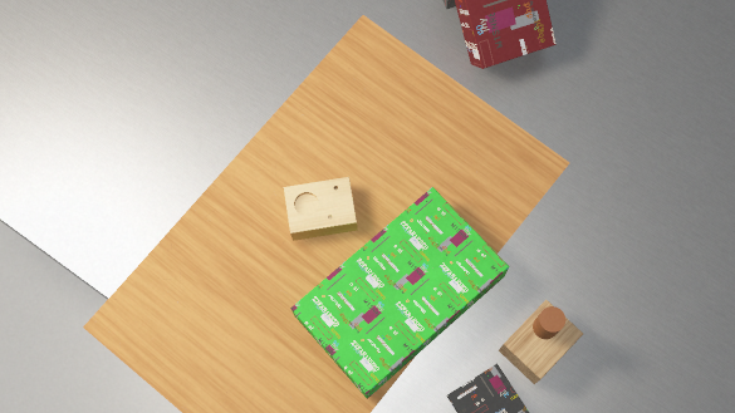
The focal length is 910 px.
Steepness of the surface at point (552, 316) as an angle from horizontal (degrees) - 0 deg
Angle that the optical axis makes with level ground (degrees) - 72 deg
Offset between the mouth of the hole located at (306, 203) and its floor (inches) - 0.2 in
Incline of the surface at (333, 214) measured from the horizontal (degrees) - 2 deg
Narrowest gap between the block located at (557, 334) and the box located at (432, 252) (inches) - 1.8 in
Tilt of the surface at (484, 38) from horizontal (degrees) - 34 deg
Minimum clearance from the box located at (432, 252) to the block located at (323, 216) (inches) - 1.0 in
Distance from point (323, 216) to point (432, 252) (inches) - 4.6 in
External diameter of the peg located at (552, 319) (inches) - 0.9 in
